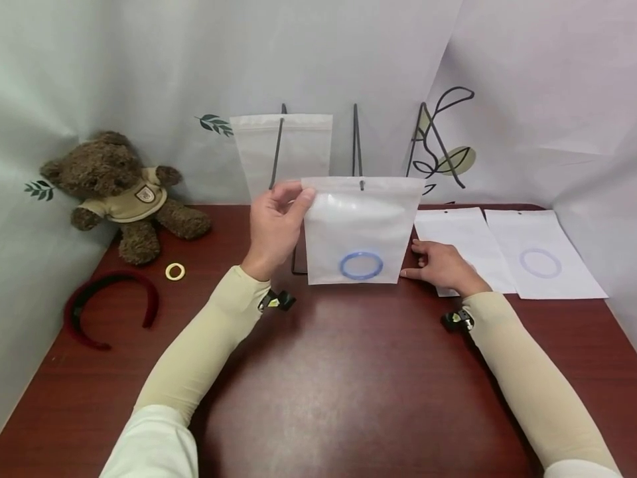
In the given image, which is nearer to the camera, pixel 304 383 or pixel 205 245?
pixel 304 383

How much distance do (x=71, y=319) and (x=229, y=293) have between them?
0.381 metres

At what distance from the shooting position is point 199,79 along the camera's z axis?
0.476m

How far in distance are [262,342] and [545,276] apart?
55.8cm

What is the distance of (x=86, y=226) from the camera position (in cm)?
58.3

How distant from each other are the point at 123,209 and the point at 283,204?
0.392m

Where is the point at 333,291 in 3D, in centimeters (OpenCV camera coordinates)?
(2.9, 11.4, 59.7)

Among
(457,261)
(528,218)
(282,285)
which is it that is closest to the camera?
(457,261)

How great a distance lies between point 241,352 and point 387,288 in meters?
0.300

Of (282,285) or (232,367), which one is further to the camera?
(282,285)

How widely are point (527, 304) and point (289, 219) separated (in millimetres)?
484

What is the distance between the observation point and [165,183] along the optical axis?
653 millimetres

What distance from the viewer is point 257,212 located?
40.5 cm

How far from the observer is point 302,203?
411mm

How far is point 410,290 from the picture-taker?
0.597m

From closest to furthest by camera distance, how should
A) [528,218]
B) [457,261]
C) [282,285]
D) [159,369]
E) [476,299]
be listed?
[159,369]
[476,299]
[457,261]
[282,285]
[528,218]

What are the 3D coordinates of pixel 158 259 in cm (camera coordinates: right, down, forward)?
(-34.3, 4.9, 65.9)

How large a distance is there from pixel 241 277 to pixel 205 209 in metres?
0.429

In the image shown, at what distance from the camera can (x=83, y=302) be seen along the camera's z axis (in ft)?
1.881

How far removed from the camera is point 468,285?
499 mm

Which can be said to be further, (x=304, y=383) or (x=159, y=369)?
(x=304, y=383)

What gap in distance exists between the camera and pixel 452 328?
21.11 inches

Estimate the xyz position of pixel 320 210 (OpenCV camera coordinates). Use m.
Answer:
(0.003, -0.044, 0.434)
